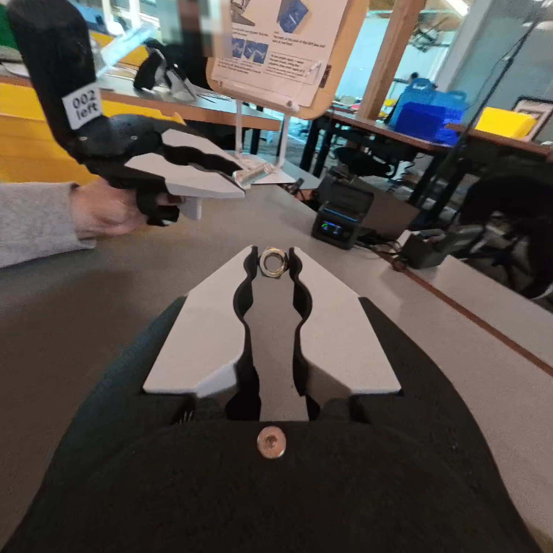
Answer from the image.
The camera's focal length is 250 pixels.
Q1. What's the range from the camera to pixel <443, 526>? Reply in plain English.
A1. The camera is separated from pixel <443, 526> by 4.1 centimetres.

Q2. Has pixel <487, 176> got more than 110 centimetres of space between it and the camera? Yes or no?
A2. yes

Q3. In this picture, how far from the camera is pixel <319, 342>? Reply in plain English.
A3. The z-distance from the camera to pixel <319, 342> is 7.8 centimetres.

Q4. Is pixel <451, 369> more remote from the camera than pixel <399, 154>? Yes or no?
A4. no

